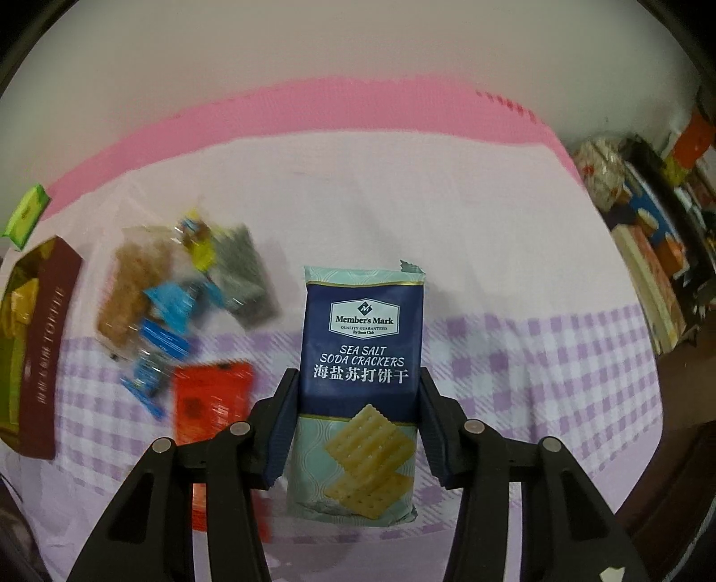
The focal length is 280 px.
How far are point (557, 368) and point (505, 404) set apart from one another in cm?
6.2

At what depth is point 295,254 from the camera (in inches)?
7.93

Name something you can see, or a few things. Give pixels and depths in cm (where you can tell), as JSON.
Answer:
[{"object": "tin", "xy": [14, 323]}, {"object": "red packet", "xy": [208, 403], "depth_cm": 14.2}]

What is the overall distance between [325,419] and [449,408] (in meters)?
0.049

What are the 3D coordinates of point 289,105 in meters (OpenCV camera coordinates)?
(-0.095, -0.278, 0.304)

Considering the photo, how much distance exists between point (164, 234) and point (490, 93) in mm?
532

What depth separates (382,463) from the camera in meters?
0.095

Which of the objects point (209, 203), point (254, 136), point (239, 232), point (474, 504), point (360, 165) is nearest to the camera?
point (474, 504)

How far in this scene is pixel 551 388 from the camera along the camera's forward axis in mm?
153

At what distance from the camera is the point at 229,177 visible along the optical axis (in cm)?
24.0

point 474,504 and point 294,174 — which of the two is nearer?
point 474,504

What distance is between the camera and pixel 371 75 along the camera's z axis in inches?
12.88

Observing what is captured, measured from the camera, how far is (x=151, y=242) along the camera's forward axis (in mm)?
158

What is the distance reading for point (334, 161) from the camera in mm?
251

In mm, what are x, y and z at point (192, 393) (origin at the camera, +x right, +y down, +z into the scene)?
(-103, 55, 144)

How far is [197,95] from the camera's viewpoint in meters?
0.297

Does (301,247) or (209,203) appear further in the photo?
(209,203)

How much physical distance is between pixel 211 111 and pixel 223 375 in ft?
1.334
